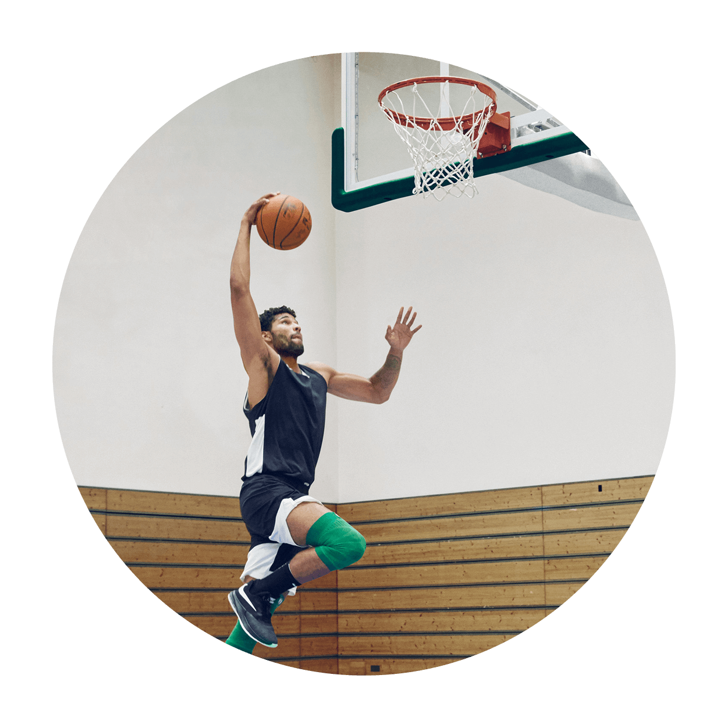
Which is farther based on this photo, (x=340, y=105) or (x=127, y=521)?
(x=340, y=105)

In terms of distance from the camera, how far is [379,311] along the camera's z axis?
7902mm

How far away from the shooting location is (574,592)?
6676 millimetres

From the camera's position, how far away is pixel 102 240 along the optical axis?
21.8 ft

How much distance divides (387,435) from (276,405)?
156 cm

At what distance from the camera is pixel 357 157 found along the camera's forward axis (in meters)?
6.73

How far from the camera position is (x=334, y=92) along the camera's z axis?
810 centimetres

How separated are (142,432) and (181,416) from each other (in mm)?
367

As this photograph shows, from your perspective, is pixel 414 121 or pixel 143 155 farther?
pixel 143 155

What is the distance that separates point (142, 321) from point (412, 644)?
333cm

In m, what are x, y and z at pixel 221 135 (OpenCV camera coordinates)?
(-1.15, -1.84, 7.38)

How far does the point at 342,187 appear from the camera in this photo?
6.70 meters

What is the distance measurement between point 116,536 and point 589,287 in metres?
3.95

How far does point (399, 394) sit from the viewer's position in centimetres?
774

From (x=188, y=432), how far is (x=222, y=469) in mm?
426

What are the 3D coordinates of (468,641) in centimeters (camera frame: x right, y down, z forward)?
(81, 216, 712)

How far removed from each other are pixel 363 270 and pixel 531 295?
1.56 m

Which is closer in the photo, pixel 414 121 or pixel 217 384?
pixel 414 121

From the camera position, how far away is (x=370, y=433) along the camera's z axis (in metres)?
7.86

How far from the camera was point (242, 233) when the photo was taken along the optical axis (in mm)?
5660

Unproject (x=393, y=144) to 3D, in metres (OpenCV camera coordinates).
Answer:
(0.23, -1.77, 7.35)
